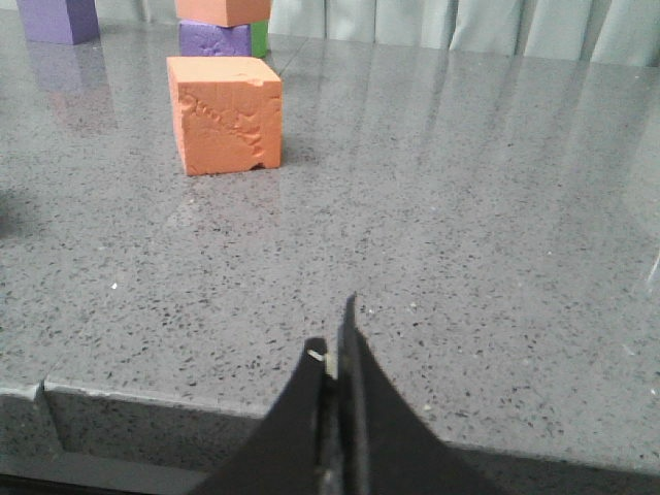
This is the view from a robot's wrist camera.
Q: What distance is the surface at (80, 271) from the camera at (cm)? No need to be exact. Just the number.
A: 24
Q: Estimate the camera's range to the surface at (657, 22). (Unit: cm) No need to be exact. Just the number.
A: 66
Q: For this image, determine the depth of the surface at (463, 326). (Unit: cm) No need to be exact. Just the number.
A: 22
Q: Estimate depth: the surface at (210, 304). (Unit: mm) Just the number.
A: 223
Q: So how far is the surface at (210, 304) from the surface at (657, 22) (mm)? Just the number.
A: 718
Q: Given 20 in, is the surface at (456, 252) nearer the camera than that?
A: yep
